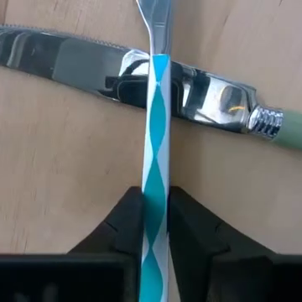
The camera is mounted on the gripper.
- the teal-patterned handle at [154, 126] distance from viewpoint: 9.4cm
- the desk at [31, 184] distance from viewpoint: 10.4cm
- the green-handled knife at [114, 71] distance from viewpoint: 9.7cm
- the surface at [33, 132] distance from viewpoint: 10.0cm
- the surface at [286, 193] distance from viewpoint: 11.4cm
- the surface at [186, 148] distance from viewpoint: 10.6cm
